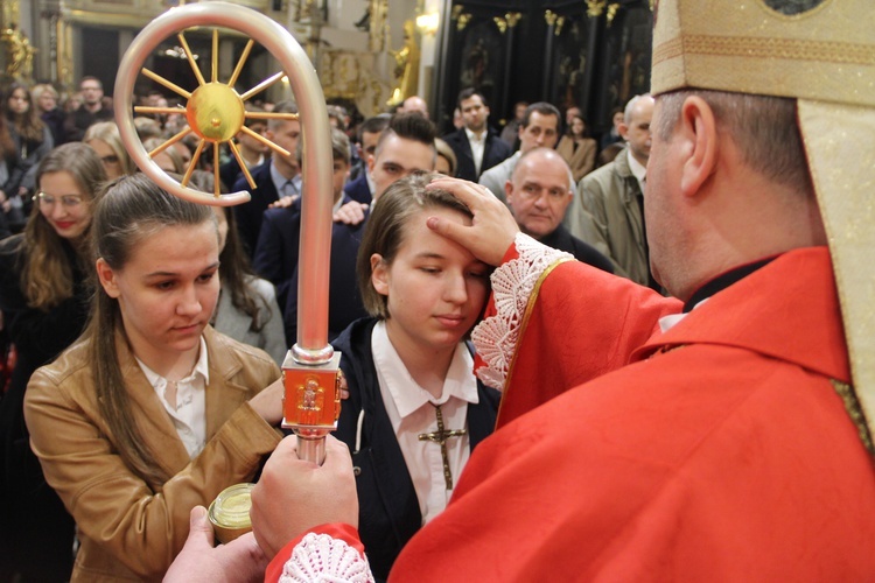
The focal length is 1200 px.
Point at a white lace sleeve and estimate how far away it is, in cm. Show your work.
Location: (510, 307)
Edge pixels: (483, 381), (536, 241)
Span in pixels = √((536 − 483)² + (381 − 241)²) = 150 px
Real span ≈ 14.2 cm
Depth = focal length × real span / span in pixels = 1200 × 14.2 / 150 = 113.6 cm
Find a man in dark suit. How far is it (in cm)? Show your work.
Location: (287, 253)
Edge pixels: (292, 342), (334, 130)
Span in pixels = √((334 − 292)² + (342 − 130)²) = 216 px
Real span ≈ 35.2 cm
Depth = focal length × real span / span in pixels = 1200 × 35.2 / 216 = 195.6 cm
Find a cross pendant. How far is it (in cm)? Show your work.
Location: (442, 442)
Edge pixels: (438, 405), (449, 489)
Span in pixels = √((449 − 438)² + (489 − 405)²) = 85 px
Real span ≈ 8.4 cm
Depth = focal length × real span / span in pixels = 1200 × 8.4 / 85 = 118.6 cm
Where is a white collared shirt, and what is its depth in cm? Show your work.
Location: (425, 420)
Edge pixels: (383, 322), (446, 506)
Span in pixels = √((446 − 383)² + (506 − 322)²) = 194 px
Real span ≈ 19.5 cm
Depth = focal length × real span / span in pixels = 1200 × 19.5 / 194 = 120.6 cm
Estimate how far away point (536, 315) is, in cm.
113.2
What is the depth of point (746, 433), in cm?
79.6
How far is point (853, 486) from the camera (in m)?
0.797
